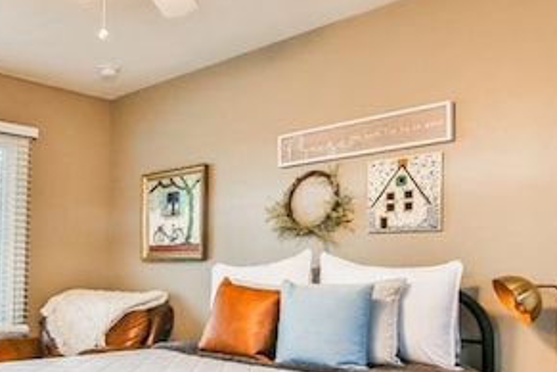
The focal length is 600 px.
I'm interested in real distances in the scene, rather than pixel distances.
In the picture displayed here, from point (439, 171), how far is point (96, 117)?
267 cm

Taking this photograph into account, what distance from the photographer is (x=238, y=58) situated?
3.78m

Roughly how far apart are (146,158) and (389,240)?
1.98m

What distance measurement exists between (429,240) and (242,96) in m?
1.47

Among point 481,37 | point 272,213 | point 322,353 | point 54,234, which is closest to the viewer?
point 322,353

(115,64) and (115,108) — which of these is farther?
(115,108)

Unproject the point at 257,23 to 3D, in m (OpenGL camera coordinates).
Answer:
(-0.13, 0.84, -3.31)

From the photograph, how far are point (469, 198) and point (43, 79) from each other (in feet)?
9.38

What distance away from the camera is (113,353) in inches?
108

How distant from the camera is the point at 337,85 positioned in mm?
3294

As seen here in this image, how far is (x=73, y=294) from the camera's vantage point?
3780mm

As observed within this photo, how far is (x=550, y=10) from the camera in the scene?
2697 mm

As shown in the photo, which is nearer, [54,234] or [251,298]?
[251,298]

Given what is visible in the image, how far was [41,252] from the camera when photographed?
396 centimetres

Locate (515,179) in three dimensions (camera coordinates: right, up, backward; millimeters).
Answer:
(957, 12, -2686)

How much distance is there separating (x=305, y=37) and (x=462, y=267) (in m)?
1.52

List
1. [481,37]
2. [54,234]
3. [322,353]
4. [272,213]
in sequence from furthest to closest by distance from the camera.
[54,234] > [272,213] > [481,37] > [322,353]

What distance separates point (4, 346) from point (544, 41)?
297 centimetres

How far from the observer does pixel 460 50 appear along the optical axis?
9.55ft

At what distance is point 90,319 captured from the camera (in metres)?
3.50

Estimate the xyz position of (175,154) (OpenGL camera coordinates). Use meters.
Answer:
(-0.71, 0.21, -4.04)

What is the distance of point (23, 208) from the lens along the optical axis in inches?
152

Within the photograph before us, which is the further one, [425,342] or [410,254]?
[410,254]
